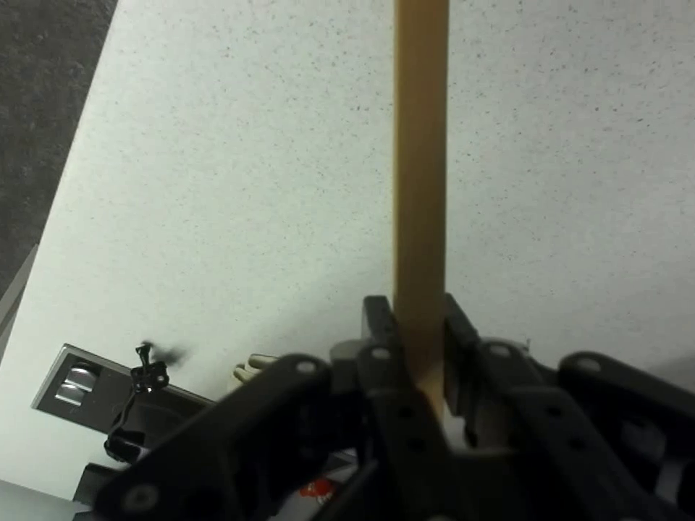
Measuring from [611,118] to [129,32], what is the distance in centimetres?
31.5

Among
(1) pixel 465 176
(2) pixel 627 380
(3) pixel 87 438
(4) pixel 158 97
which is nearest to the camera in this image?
(2) pixel 627 380

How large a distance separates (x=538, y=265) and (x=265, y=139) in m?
0.258

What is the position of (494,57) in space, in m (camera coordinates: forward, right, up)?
(0.329, 0.088, 0.123)

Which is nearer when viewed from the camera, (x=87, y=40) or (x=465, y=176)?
(x=465, y=176)

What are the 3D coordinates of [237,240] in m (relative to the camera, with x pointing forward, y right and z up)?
(0.487, -0.103, 0.019)

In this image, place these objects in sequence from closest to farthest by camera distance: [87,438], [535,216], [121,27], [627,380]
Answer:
[627,380] → [121,27] → [535,216] → [87,438]

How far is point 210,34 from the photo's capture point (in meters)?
0.331

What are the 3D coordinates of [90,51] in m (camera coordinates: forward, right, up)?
(1.370, -0.686, 0.557)

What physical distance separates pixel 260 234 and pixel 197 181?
0.076 meters

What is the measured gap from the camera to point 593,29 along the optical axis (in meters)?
0.312

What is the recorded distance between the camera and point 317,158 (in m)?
0.402

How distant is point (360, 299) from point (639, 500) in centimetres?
46.4

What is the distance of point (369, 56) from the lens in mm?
334

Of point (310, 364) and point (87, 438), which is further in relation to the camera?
point (87, 438)

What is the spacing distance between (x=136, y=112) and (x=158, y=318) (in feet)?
0.982

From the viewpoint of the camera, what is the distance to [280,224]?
1.519 ft

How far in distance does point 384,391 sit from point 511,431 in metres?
0.025

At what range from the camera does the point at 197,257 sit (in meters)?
0.513

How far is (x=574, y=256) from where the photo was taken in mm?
459

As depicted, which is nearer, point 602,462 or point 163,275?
point 602,462

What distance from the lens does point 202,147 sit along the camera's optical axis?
0.404 m

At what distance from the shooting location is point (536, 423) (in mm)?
97
